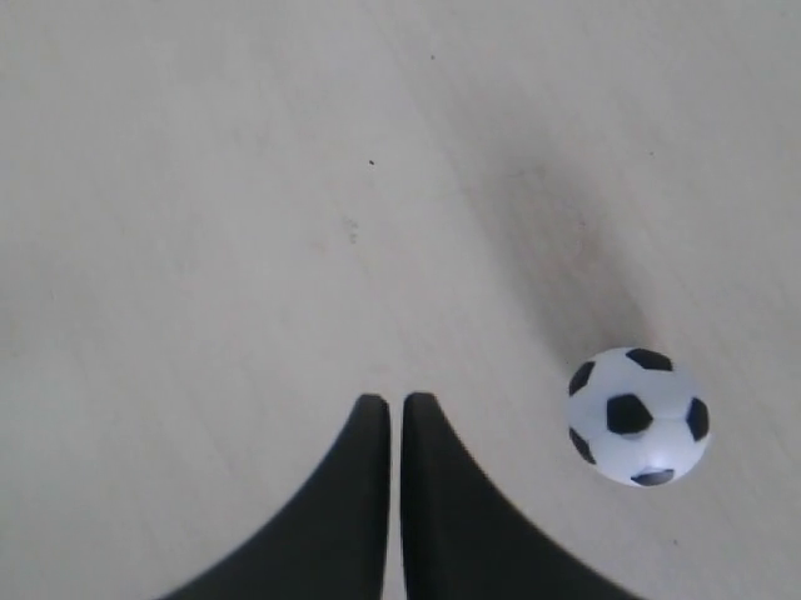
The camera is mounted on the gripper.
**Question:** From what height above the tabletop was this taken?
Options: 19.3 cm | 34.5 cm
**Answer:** 19.3 cm

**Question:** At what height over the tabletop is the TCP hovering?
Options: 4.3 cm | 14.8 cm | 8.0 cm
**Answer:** 8.0 cm

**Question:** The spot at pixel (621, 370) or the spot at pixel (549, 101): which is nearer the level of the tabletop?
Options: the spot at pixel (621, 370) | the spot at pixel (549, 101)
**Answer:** the spot at pixel (549, 101)

